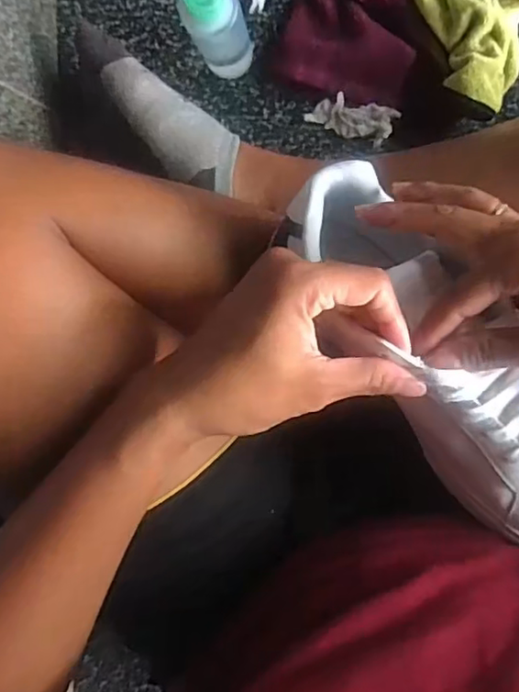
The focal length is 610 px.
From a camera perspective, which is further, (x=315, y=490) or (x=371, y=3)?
(x=371, y=3)

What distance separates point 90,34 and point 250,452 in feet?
1.137

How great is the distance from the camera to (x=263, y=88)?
54.4 centimetres

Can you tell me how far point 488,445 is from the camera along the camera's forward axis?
0.335 metres

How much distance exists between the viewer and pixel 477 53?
481mm

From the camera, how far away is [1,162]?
13.15 inches

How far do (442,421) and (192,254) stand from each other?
182 mm

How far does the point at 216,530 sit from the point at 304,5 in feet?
1.437

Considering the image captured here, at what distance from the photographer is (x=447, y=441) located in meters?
0.359

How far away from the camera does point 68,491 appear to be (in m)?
0.323

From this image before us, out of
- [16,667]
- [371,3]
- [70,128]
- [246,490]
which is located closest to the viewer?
[16,667]

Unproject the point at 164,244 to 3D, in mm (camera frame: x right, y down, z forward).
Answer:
(-57, -62, 371)

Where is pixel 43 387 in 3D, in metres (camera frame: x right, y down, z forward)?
(-0.117, 0.022, 0.342)

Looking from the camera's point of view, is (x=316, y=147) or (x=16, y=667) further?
(x=316, y=147)

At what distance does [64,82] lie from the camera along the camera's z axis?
56.1 centimetres

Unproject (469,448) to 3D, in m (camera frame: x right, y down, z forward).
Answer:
(0.121, 0.058, 0.348)

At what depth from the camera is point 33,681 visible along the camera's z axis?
12.95 inches

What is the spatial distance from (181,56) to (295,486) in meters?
0.392

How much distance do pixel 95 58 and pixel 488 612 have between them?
0.473 metres

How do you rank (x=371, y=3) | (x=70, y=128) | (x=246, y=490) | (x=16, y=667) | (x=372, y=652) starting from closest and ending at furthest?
(x=372, y=652)
(x=16, y=667)
(x=246, y=490)
(x=371, y=3)
(x=70, y=128)

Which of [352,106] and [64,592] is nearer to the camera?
[64,592]

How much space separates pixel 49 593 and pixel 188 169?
0.324 m

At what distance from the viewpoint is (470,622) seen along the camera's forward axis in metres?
0.295
